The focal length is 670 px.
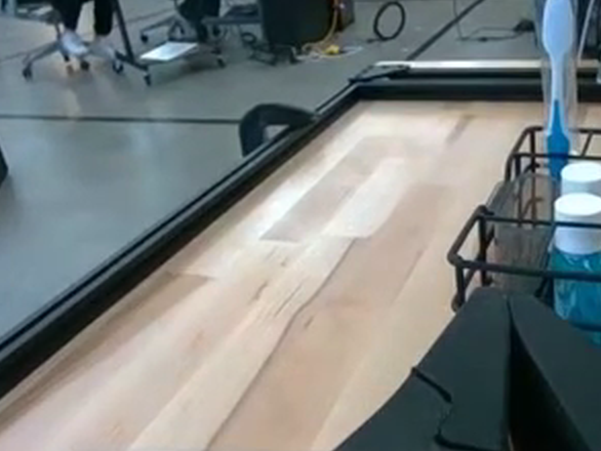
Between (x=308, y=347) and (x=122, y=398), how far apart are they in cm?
10.5

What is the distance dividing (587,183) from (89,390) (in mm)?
299

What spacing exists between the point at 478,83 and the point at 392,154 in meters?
0.199

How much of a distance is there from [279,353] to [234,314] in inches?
2.32

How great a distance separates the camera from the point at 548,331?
0.085m

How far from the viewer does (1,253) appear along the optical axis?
8.367 feet

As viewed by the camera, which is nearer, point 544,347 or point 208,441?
point 544,347

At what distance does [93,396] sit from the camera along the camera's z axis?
16.04 inches

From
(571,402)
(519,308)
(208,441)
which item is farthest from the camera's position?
(208,441)

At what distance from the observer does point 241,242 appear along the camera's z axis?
543 mm

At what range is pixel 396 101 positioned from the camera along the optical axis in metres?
0.804

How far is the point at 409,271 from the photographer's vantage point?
1.515 feet

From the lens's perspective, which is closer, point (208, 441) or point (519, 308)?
point (519, 308)

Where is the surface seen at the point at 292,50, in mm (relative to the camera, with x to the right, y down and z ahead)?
(-34, -1042, 4008)

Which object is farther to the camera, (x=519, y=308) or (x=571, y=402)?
(x=519, y=308)

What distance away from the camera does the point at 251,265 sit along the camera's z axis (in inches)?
19.96

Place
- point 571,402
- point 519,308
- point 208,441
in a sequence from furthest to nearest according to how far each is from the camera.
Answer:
point 208,441 > point 519,308 > point 571,402

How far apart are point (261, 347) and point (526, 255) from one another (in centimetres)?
17.6

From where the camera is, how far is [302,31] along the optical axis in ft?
12.953

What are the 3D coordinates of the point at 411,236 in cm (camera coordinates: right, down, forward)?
(8.5, 0.9, 50.2)

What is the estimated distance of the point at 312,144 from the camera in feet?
2.339

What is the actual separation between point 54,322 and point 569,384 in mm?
428

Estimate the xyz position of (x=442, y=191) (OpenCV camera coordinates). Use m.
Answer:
(0.122, -0.029, 0.562)
